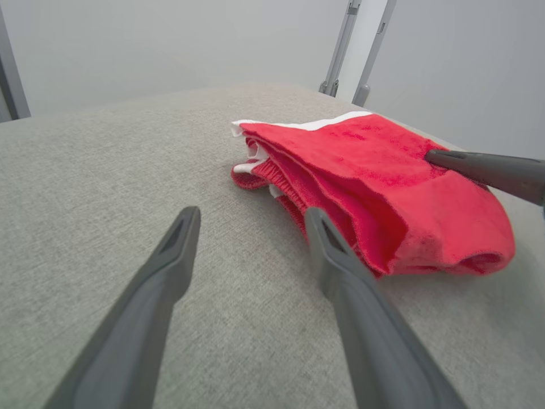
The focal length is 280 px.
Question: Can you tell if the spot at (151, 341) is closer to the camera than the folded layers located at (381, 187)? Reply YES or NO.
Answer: YES

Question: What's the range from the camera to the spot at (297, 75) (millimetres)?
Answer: 983 mm

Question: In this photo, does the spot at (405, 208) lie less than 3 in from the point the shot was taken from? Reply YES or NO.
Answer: NO

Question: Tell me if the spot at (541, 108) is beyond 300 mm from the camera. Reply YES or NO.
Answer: YES

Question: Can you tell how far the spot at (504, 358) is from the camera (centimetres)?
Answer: 15.4 cm

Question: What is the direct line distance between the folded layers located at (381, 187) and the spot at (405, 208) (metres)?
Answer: 0.020 m

